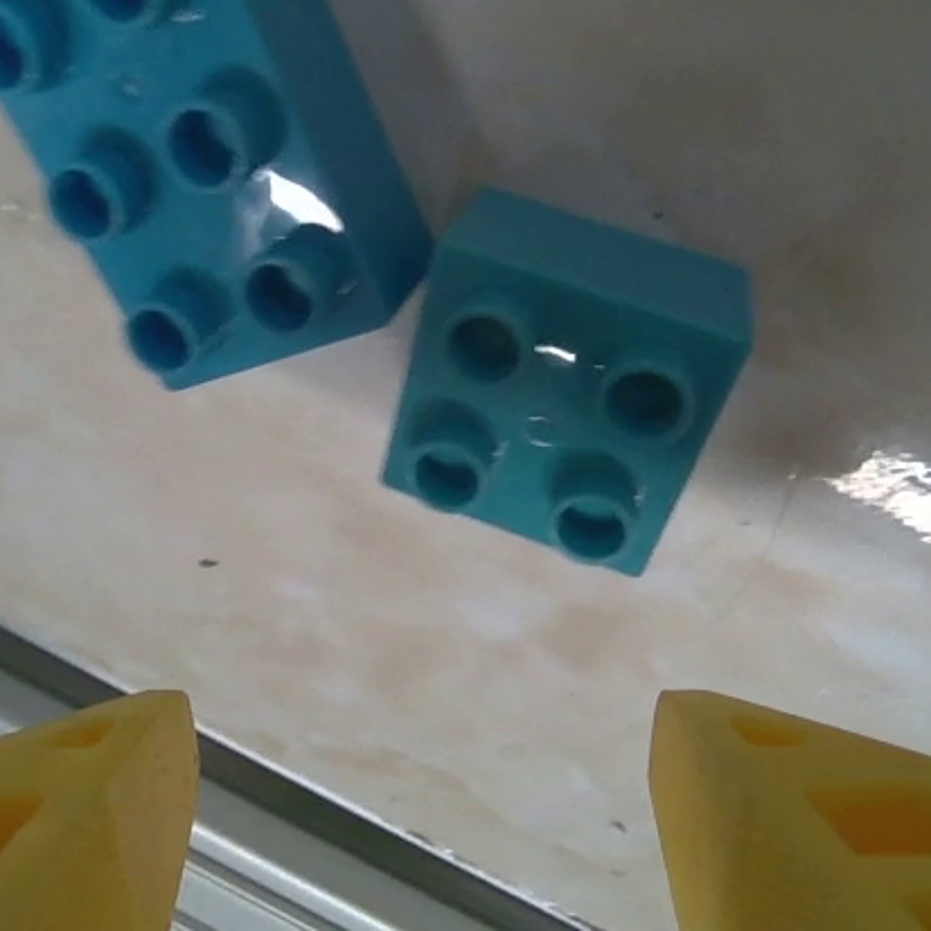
Counting pixel columns from the left edge, does the long blue brick at pixel [125, 98] sit in a higher-numbered column than the small square blue brick at pixel [571, 379]? -> No
Which way should I push the long blue brick at pixel [125, 98] to get it farther from the small square blue brick at pixel [571, 379]: left or right, from the camera's view? -> Left
